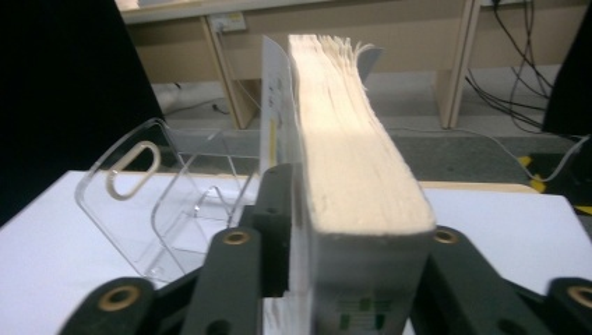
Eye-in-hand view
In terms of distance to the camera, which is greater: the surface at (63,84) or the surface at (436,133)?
The surface at (436,133)

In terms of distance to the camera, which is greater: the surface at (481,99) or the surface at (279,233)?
The surface at (481,99)

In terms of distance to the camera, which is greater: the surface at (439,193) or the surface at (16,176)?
The surface at (16,176)

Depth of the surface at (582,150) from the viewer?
115.3 cm

